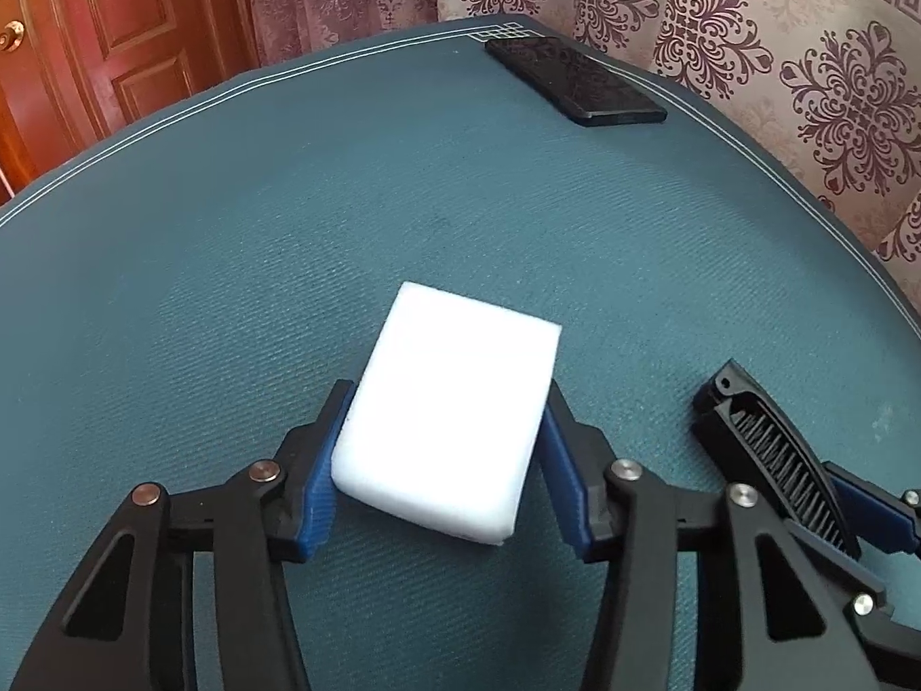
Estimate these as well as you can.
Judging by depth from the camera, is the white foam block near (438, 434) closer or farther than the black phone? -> Closer
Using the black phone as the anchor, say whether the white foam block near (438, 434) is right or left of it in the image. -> Left
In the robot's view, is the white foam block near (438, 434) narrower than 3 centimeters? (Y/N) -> N
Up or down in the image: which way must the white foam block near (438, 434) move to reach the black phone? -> Up
